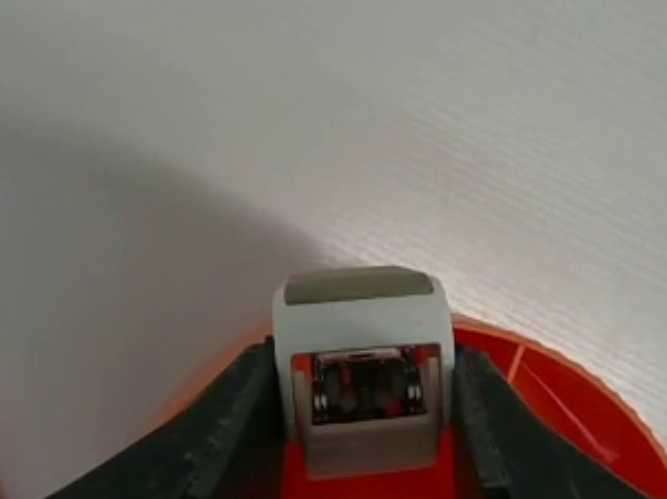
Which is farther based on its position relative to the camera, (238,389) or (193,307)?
(193,307)

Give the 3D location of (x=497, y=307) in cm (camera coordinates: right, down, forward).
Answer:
(5.5, 1.9, 28.9)

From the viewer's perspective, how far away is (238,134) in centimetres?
28.0

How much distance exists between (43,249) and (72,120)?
4.0 centimetres

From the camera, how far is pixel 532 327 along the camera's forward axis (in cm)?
29.0

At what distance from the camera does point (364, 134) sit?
284mm

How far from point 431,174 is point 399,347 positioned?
0.160m

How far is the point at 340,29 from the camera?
283 mm

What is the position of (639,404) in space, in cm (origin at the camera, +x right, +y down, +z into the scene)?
(10.7, 5.4, 29.5)

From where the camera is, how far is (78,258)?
276 millimetres

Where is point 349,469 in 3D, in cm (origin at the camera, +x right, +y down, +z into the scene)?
(0.3, 3.4, 13.6)

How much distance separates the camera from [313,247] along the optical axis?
0.927ft

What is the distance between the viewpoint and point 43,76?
0.899 ft

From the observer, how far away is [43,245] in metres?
0.274

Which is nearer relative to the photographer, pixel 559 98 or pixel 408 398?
pixel 408 398

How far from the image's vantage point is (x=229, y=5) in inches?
11.00

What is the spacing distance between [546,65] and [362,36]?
63mm

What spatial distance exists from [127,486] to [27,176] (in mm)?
204

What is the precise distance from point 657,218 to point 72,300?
19.6cm

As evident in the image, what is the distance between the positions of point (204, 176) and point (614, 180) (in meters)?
0.138
